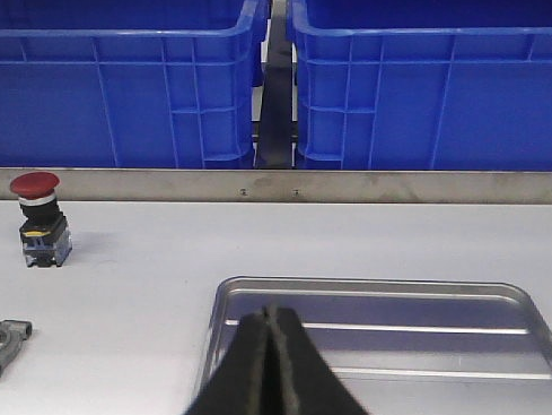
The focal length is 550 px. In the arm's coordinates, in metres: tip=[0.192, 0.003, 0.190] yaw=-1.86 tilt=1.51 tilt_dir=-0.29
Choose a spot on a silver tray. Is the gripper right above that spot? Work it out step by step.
Silver tray: pixel (440, 359)
Where the gripper would land: below the picture
Offset right in the picture: about 0.109 m
Offset up in the picture: about 0.205 m
Picture right, in the arm's axes = (cos(yaw), sin(yaw)) = (cos(-1.86), sin(-1.86)) = (-0.285, -0.958)
Picture up, in the arm's axes = (-sin(yaw), cos(yaw)) = (0.958, -0.285)
Move = offset right * picture right + offset up * picture up = 0.109 * (-0.285, -0.958) + 0.205 * (0.958, -0.285) = (0.165, -0.163) m
Goal = tip + move = (0.192, 0.003) + (0.165, -0.163) = (0.357, -0.160) m
Length of the move = sqrt(0.165^2 + (-0.163)^2) = 0.232 m
Lined up (within 0.02 m)? 0.232 >= 0.02, so no
